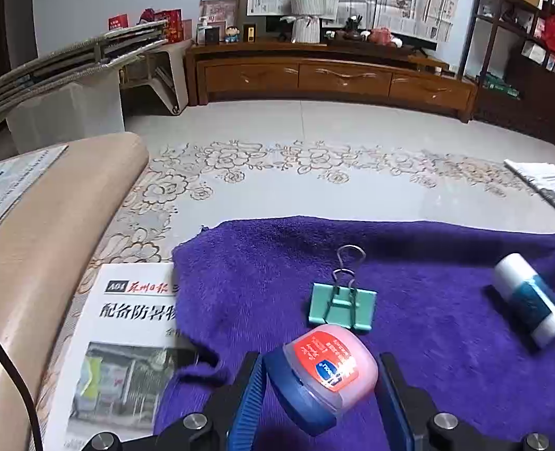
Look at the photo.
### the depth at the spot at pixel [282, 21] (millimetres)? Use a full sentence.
The camera is separated from the spot at pixel [282, 21] by 1635 mm.

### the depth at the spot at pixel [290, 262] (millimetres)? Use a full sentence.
The camera is separated from the spot at pixel [290, 262] by 236 mm.

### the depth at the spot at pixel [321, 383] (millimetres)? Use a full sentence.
The camera is separated from the spot at pixel [321, 383] by 98 mm.

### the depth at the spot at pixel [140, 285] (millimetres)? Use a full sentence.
The camera is separated from the spot at pixel [140, 285] by 239 mm.

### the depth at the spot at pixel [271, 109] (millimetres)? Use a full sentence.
The camera is separated from the spot at pixel [271, 109] by 1768 mm.

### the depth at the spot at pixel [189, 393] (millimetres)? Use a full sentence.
The camera is separated from the spot at pixel [189, 393] by 135 mm.

